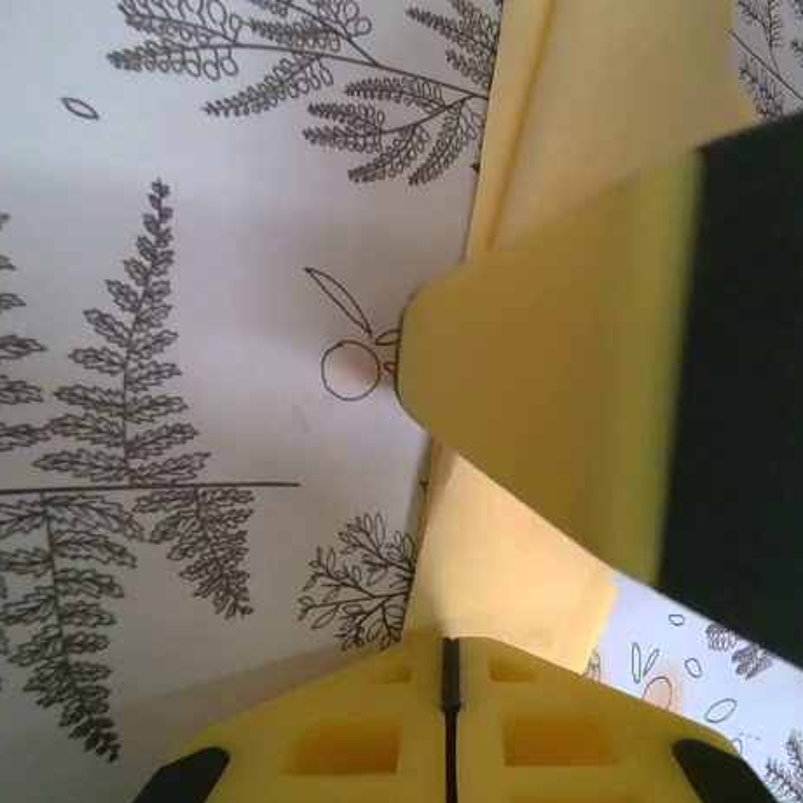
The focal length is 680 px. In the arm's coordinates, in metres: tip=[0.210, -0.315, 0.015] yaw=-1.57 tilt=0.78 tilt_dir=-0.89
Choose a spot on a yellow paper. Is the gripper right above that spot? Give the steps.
Yellow paper: at (515, 545)
Going straight down, the gripper lands at: (434, 662)
Error right in the image ~ 0.013 m
Error up in the image ~ 0.015 m
Image right, in the arm's axes = (cos(yaw), sin(yaw)) = (cos(-1.57), sin(-1.57)) = (0.001, -1.000)
Image up, in the arm's axes = (-sin(yaw), cos(yaw)) = (1.000, 0.001)
Move = error right * image right + error up * image up = 0.013 * (0.001, -1.000) + 0.015 * (1.000, 0.001) = (0.015, -0.013) m
Target = tip + move = (0.210, -0.315) + (0.015, -0.013) = (0.225, -0.328) m
Length of the move = sqrt(0.015**2 + (-0.013)**2) = 0.01985 m
Lined up (within 0.02 m)? 0.01985 < 0.02, so yes
